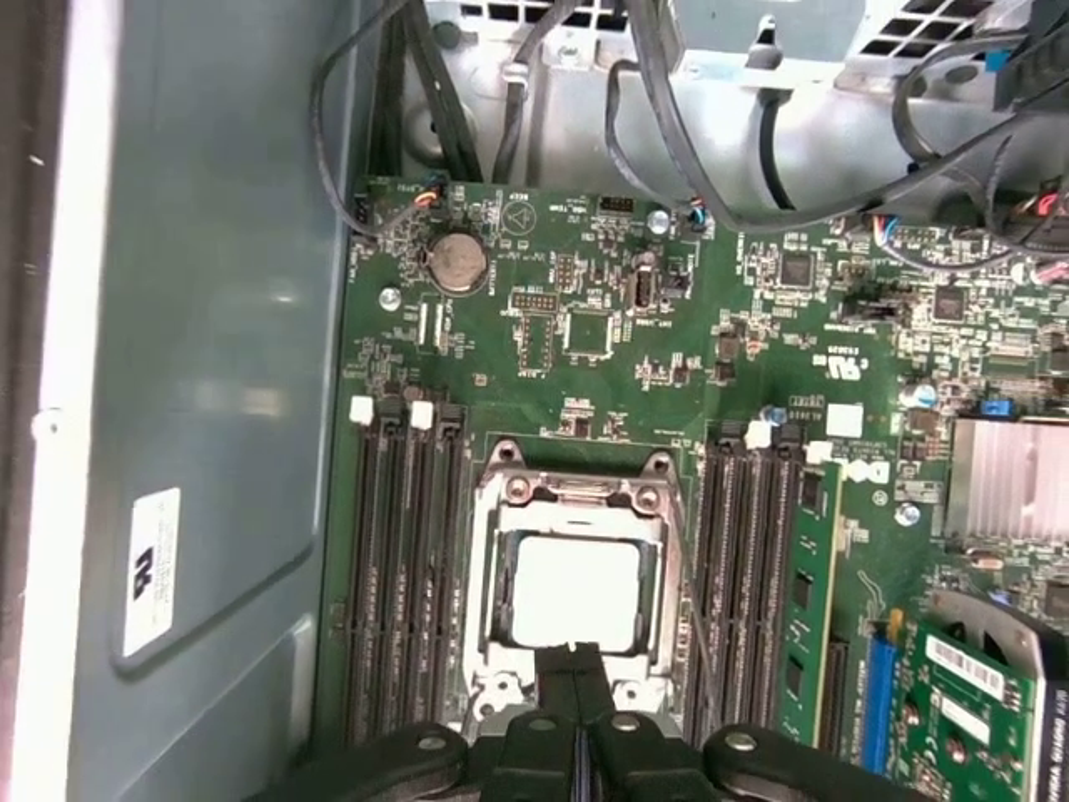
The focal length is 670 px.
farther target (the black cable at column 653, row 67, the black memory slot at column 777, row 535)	black memory slot
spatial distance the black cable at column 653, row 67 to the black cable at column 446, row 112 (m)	0.10
